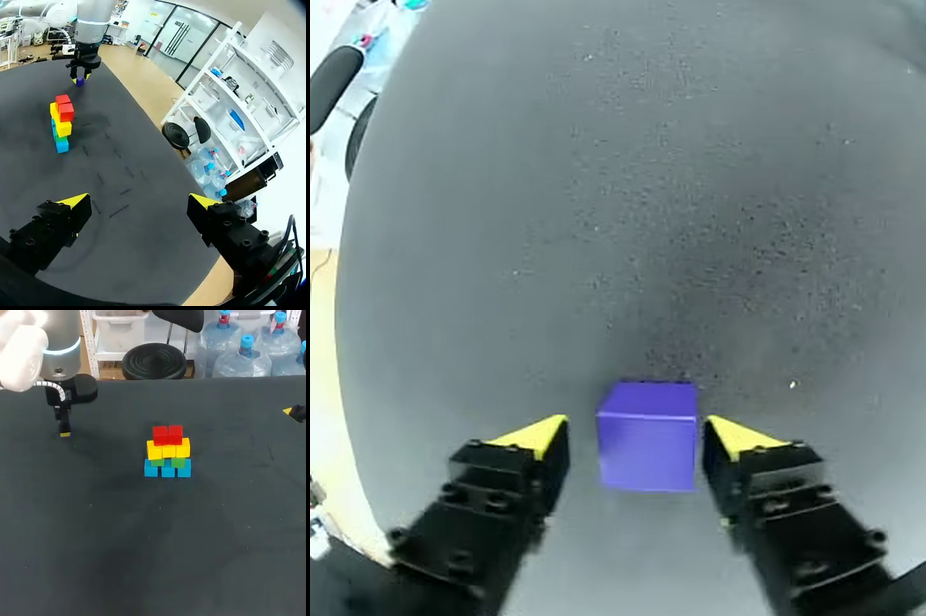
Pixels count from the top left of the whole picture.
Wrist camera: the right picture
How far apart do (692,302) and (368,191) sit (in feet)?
0.623

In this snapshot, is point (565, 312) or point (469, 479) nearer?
point (469, 479)

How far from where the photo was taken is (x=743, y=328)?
0.360 ft

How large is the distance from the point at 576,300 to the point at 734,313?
0.059 meters

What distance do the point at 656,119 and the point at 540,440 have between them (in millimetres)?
118

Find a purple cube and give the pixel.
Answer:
(647,434)

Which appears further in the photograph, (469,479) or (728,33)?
(728,33)

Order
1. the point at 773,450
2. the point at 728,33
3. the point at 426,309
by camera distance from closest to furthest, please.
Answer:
the point at 773,450 < the point at 728,33 < the point at 426,309

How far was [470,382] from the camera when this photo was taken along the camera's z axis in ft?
0.450

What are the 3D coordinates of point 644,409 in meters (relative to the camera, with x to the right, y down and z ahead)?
(0.008, 0.032, 0.097)

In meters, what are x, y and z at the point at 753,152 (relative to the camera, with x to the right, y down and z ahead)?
(0.049, -0.057, 0.100)

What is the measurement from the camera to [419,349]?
142 millimetres

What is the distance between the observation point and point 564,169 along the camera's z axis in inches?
4.53

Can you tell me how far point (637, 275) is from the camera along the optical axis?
0.378 ft

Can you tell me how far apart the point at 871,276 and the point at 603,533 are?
0.171 meters

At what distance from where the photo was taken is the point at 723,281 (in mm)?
109

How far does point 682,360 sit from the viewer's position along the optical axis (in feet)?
0.380

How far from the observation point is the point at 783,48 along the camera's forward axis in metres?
0.088
